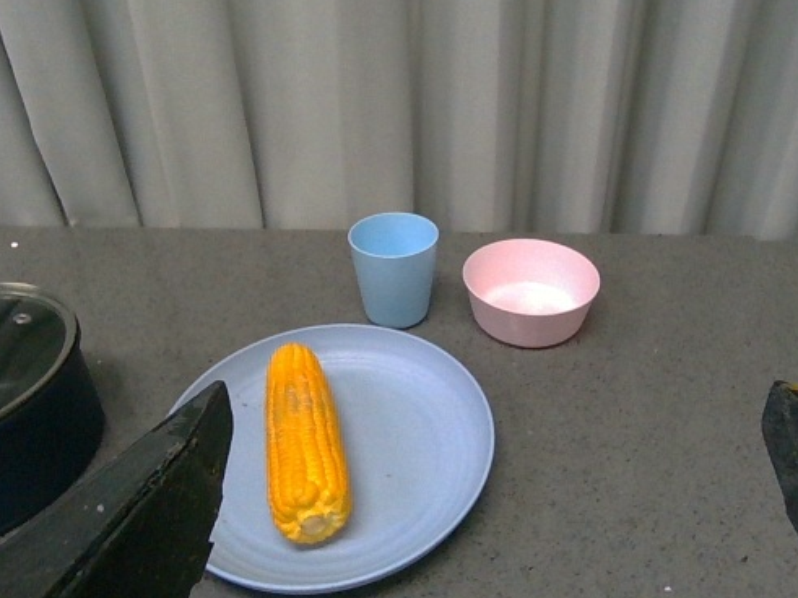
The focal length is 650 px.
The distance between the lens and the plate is 47.3 cm.
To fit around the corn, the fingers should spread 4.6 cm.
